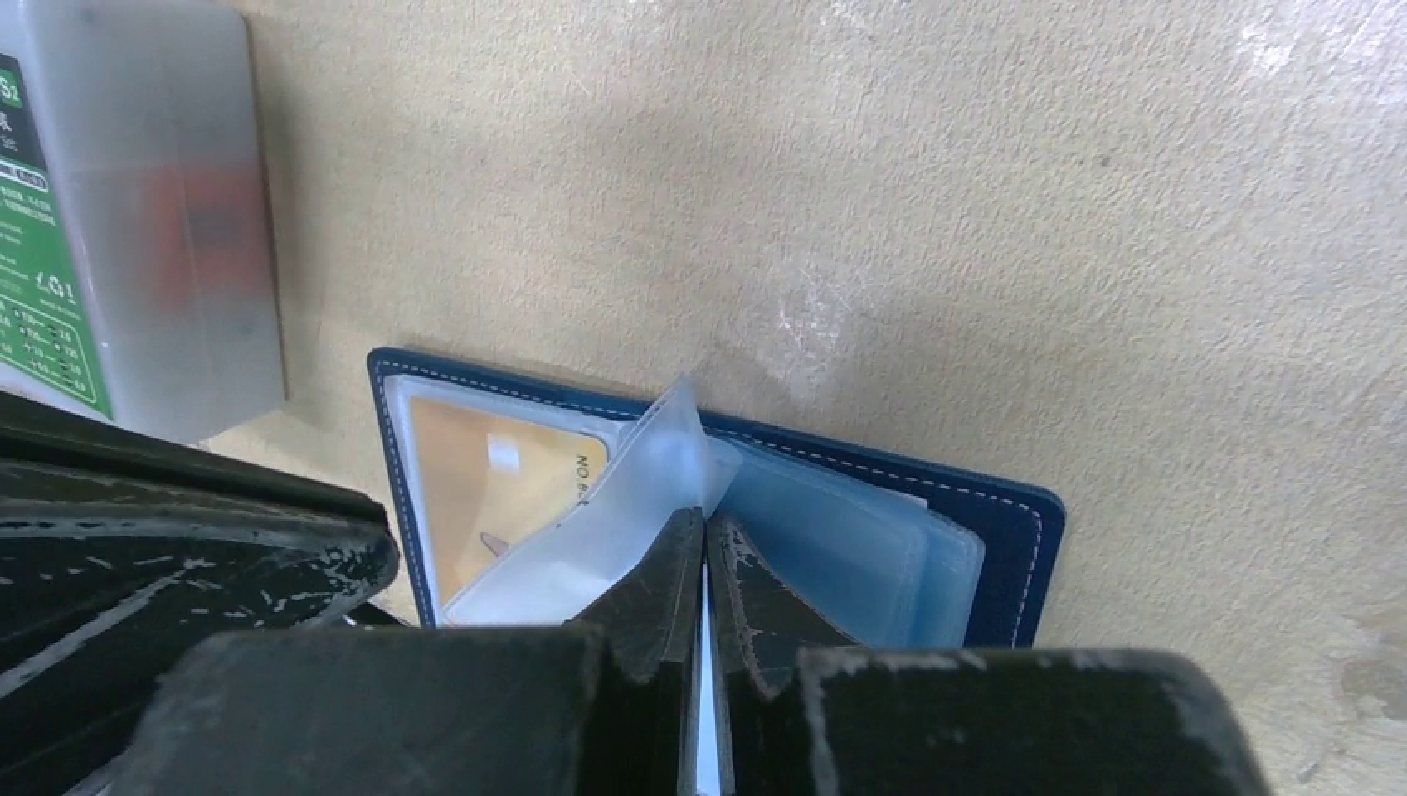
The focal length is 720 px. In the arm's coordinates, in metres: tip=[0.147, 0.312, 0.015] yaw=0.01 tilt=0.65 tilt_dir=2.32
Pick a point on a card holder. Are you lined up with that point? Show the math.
Card holder: at (989, 518)
Going straight down, the gripper lands at: (727, 516)
Error right in the image ≈ 0.053 m
Error up in the image ≈ 0.013 m
Image right, in the arm's axes = (cos(yaw), sin(yaw)) = (cos(0.01), sin(0.01)) = (1.000, 0.010)
Image up, in the arm's axes = (-sin(yaw), cos(yaw)) = (-0.010, 1.000)
Move = error right × image right + error up × image up = 0.053 × (1.000, 0.010) + 0.013 × (-0.010, 1.000) = (0.053, 0.014) m
New position = tip + move = (0.147, 0.312) + (0.053, 0.014) = (0.200, 0.326) m
Distance to move = √(0.053² + 0.014²) = 0.055 m
Lined up (within 0.02 m)? 0.055 ≥ 0.02, so no
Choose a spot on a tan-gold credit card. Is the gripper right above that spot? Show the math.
Tan-gold credit card: at (510, 468)
Going straight down, the gripper lands at: (727, 516)
Error right in the image ≈ -0.051 m
Error up in the image ≈ 0.005 m
Image right, in the arm's axes = (cos(yaw), sin(yaw)) = (cos(0.01), sin(0.01)) = (1.000, 0.010)
Image up, in the arm's axes = (-sin(yaw), cos(yaw)) = (-0.010, 1.000)
Move = error right × image right + error up × image up = -0.051 × (1.000, 0.010) + 0.005 × (-0.010, 1.000) = (-0.051, 0.004) m
New position = tip + move = (0.147, 0.312) + (-0.051, 0.004) = (0.096, 0.316) m
Distance to move = √((-0.051)² + 0.004²) = 0.051 m
Lined up (within 0.02 m)? 0.051 ≥ 0.02, so no
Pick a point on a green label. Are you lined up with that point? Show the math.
Green label: at (45, 335)
Going straight down, the gripper lands at: (727, 516)
Error right in the image ≈ -0.157 m
Error up in the image ≈ 0.034 m
Image right, in the arm's axes = (cos(yaw), sin(yaw)) = (cos(0.01), sin(0.01)) = (1.000, 0.010)
Image up, in the arm's axes = (-sin(yaw), cos(yaw)) = (-0.010, 1.000)
Move = error right × image right + error up × image up = -0.157 × (1.000, 0.010) + 0.034 × (-0.010, 1.000) = (-0.157, 0.032) m
New position = tip + move = (0.147, 0.312) + (-0.157, 0.032) = (-0.010, 0.344) m
Distance to move = √((-0.157)² + 0.032²) = 0.160 m
Lined up (within 0.02 m)? 0.160 ≥ 0.02, so no
